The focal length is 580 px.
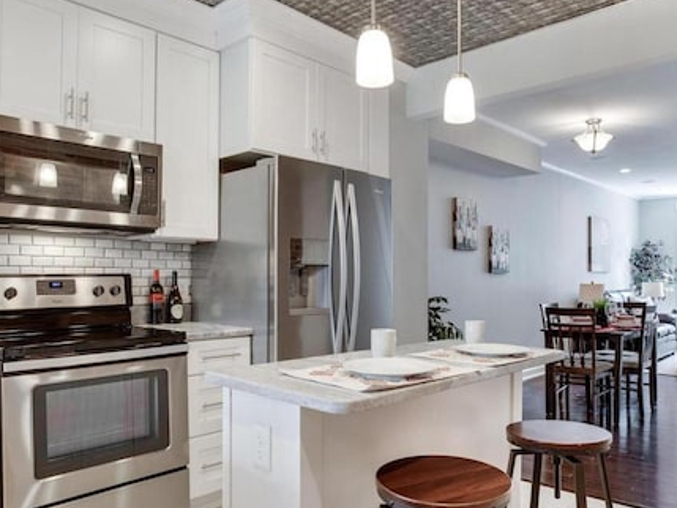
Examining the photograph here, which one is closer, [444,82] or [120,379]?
[120,379]

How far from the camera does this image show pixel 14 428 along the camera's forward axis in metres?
2.23

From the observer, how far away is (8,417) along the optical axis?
87.5 inches

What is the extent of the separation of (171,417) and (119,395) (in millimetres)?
284

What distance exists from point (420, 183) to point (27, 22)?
8.21 feet

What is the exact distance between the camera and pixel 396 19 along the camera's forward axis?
3.30 metres

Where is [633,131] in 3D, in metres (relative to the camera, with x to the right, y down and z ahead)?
(2.94, -1.22, 5.65)

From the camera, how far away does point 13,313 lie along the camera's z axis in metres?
2.79

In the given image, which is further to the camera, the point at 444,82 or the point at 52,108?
the point at 444,82

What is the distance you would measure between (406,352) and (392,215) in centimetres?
177

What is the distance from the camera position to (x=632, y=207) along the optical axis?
33.1 ft

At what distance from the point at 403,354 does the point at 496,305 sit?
451 centimetres

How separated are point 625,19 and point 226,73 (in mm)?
2152

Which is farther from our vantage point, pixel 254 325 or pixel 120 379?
pixel 254 325

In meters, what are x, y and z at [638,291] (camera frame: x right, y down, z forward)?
(5.30, 0.66, 9.87)

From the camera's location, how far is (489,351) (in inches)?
81.4

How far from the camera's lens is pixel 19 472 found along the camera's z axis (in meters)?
2.24

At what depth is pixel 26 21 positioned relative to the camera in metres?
2.65

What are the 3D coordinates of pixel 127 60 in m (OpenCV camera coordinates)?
(-1.04, -0.95, 2.97)

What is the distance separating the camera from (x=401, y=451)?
1.88 m

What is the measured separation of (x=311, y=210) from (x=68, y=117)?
124cm

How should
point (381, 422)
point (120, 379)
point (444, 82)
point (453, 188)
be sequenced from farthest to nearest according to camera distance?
point (453, 188) > point (444, 82) > point (120, 379) > point (381, 422)

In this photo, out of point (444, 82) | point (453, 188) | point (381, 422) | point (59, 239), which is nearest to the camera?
point (381, 422)
